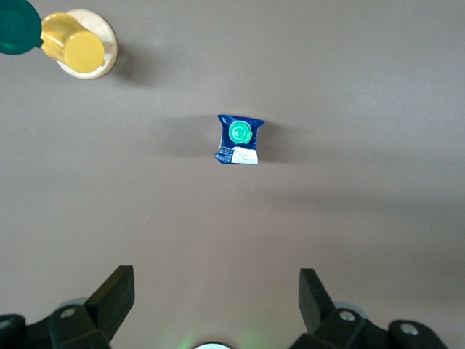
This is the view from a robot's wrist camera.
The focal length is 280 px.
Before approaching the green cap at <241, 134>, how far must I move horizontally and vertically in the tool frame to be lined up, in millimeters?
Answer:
Move the gripper 20 millimeters to the right and 103 millimeters up.
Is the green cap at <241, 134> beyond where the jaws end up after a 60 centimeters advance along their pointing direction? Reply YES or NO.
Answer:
NO
